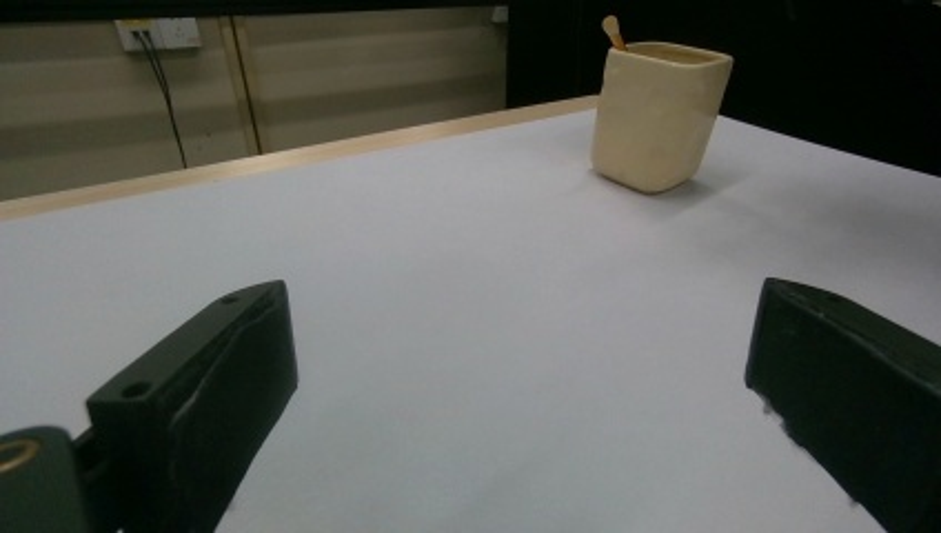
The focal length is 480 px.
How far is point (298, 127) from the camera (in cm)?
152.1
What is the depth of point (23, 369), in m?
0.235
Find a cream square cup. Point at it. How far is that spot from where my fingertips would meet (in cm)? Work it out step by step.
Where the fingertips would meet: at (512, 299), depth ~ 11.4 cm
Cream square cup: at (664, 78), depth ~ 36.9 cm
Forward = object depth - fingertip depth = 36.9 - 11.4 = 25.5 cm
Right of the fingertips ~ 13.9 cm
Down from the fingertips ~ -15.3 cm
Distance = sqrt(forward**2 + right**2 + down**2) = sqrt(25.5**2 + 13.9**2 + (-15.3)**2) = 32.8 cm
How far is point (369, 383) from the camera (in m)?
0.237
